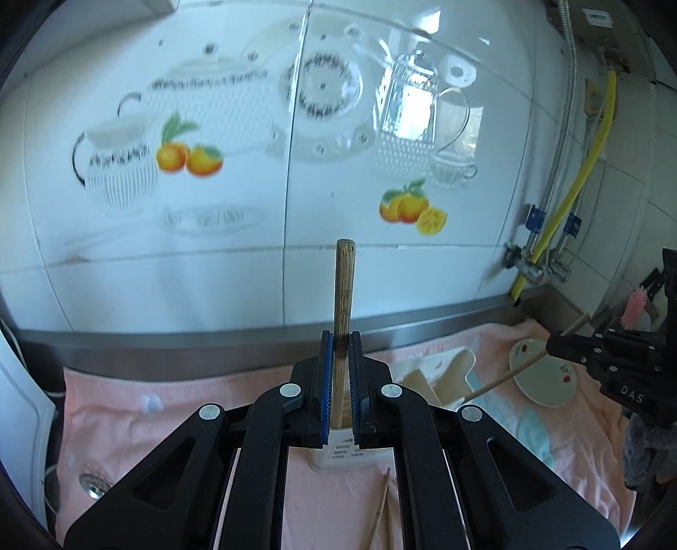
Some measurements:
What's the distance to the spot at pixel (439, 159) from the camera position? 26.0 centimetres
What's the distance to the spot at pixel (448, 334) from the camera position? 40.3 centimetres
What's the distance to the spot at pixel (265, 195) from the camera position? 22.8 centimetres
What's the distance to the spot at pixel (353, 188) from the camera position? 25.1 centimetres
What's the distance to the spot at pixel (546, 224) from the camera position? 37.5 centimetres
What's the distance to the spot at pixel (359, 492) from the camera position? 23.3 centimetres
